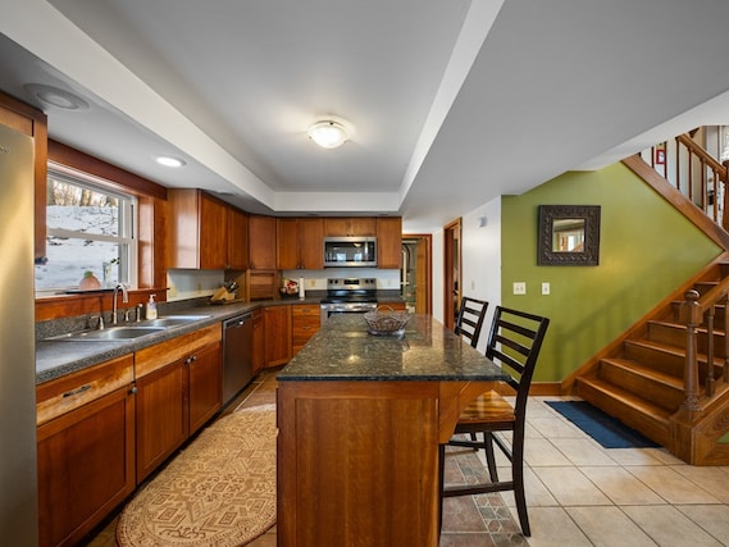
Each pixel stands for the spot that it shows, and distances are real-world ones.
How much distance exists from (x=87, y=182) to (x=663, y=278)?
510 centimetres

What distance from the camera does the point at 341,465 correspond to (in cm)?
124

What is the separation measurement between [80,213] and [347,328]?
212cm

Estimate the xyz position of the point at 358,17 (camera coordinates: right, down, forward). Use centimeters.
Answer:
(-3, -105, 132)

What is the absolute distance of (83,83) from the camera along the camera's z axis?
1.35m

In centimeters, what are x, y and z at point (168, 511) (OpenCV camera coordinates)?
(-104, 126, 168)

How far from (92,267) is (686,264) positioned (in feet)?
17.2

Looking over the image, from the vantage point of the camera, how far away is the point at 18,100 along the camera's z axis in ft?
4.70

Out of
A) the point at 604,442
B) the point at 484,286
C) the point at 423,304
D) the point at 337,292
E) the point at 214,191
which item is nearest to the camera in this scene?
the point at 604,442

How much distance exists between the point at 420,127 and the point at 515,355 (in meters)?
2.42

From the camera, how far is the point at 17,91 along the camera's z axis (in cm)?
137

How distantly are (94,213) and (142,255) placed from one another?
515mm

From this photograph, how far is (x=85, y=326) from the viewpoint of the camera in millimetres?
2122

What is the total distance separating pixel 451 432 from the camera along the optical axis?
129 centimetres

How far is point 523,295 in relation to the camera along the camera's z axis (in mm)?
3315

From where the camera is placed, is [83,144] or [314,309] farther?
[314,309]

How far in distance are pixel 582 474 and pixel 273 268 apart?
3.83 m

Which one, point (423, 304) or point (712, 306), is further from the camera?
point (423, 304)

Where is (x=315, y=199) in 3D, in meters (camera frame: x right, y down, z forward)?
(-0.64, -0.97, 4.20)

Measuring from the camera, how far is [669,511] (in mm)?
1756

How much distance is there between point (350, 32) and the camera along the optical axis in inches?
55.6

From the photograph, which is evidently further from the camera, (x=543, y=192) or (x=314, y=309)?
(x=314, y=309)

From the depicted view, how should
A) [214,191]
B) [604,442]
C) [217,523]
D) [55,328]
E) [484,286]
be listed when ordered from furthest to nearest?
1. [484,286]
2. [214,191]
3. [604,442]
4. [55,328]
5. [217,523]
